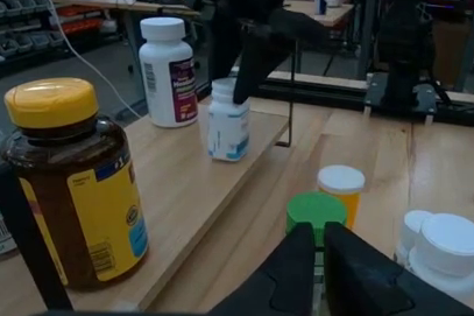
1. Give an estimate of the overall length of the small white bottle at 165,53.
around 13.2 cm
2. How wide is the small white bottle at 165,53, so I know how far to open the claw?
around 6.4 cm
